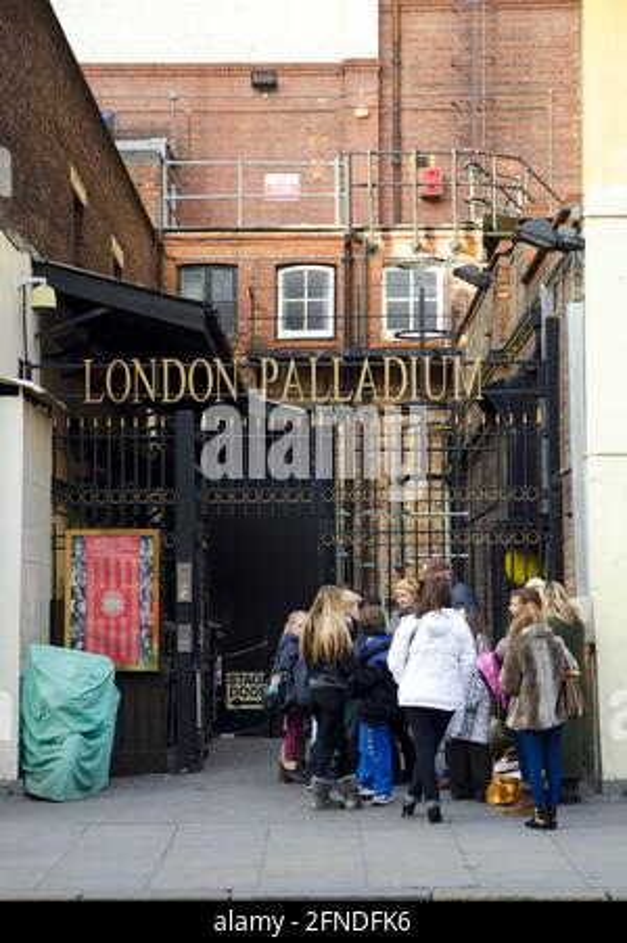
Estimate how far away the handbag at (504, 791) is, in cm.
1244.5
